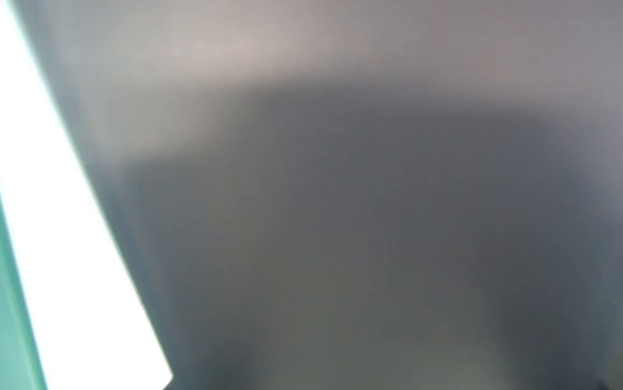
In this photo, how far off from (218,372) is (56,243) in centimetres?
6.5

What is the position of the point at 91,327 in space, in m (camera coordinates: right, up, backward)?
(-0.064, -0.035, -0.129)

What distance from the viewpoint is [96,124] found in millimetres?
98

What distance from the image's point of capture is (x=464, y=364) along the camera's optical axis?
85 mm

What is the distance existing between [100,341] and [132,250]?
39 mm

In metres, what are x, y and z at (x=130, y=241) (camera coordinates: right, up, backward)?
(-0.045, -0.010, -0.108)

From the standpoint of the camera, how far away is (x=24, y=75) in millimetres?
104

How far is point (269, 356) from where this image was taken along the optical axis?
9.2cm

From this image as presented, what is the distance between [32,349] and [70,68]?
0.276ft

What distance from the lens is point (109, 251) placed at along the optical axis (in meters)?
0.12

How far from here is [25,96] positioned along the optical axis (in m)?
0.11

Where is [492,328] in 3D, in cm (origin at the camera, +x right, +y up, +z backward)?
(4.6, -3.1, -9.3)

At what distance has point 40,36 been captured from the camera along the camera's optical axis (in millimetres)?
100

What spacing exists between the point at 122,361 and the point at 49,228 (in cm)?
4.4

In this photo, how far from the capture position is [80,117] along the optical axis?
10.1 centimetres

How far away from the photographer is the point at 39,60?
0.336ft
